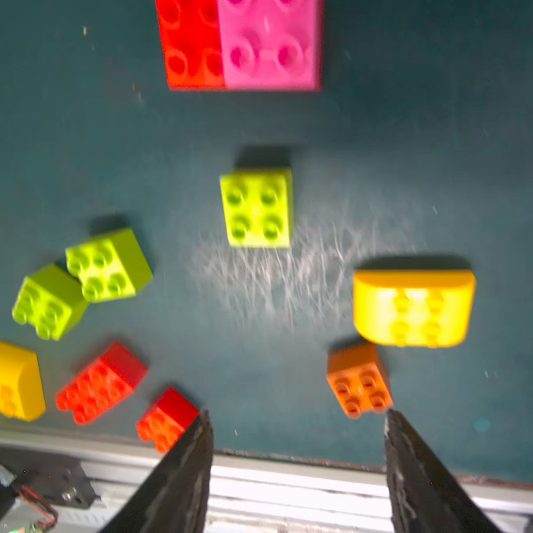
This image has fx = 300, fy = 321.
(1) Stretching a string straight from the camera to each, which of the orange-brown brick at pixel (359, 382) or the pink square needs more string? Answer in JSON.
Solution: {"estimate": "the orange-brown brick"}
(2) If the robot must leave behind whichever item appears nearer the top of the photo, which of the lime green brick at pixel (255, 191) or the orange-brown brick at pixel (359, 382) does it take? Answer in JSON.
Solution: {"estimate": "the orange-brown brick"}
(3) If this image were mirrored left-to-right, would the orange-brown brick at pixel (359, 382) then be to the left or right of the pink square? Answer in JSON.
Solution: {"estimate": "left"}
(4) Seen from the camera, in which direction would pushing the lime green brick at pixel (255, 191) sideways first bring it nearer to the orange-brown brick at pixel (359, 382): right or left? Answer in JSON.
Solution: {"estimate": "right"}
(5) Under the convention that brightness falls off with distance from the lens in a depth image, which object shows up more dimly, the orange-brown brick at pixel (359, 382) or the pink square? Answer in JSON.
Solution: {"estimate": "the orange-brown brick"}
